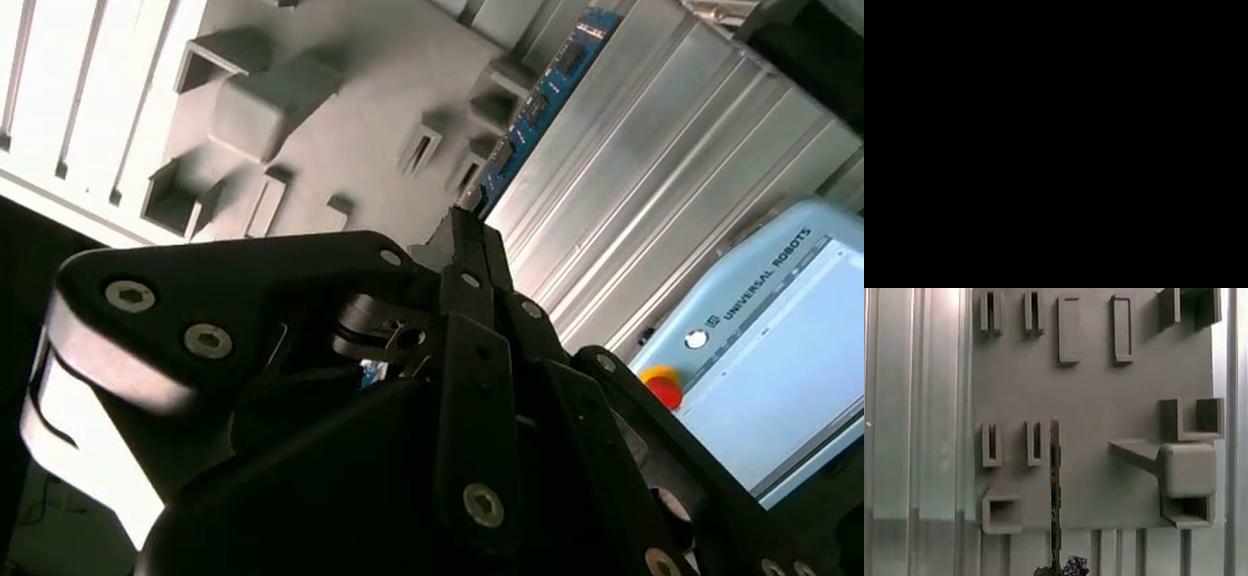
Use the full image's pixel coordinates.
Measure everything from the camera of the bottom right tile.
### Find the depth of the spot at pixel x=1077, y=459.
38.4 cm

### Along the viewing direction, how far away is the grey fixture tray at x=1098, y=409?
38.2 cm

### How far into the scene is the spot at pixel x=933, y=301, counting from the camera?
37.1 cm

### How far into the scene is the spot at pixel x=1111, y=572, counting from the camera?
39.9 cm

